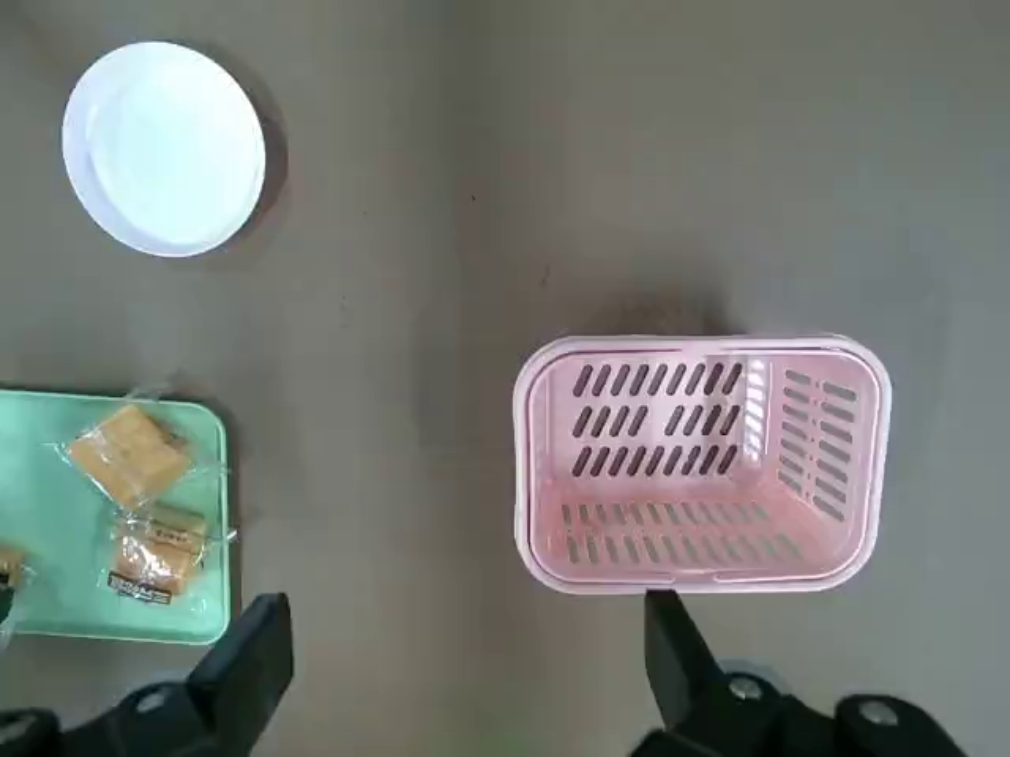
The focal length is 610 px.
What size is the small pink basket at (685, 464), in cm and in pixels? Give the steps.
Physical size ≈ 27.4 cm
Edge pixels: (517, 466), (883, 462)
Apparent size = √((883 - 517)² + (466 - 462)²) = 366 px
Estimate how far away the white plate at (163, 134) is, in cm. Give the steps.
Physical size ≈ 18.4 cm
Edge pixels: (164, 43), (164, 256)
Apparent size = 256 - 43 = 213 px
Depth = focal length × physical size / apparent size = 610 × 18.4 / 213 = 52.7 cm
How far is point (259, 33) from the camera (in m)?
0.543
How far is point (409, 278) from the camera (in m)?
0.581
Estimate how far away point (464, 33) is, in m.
0.539
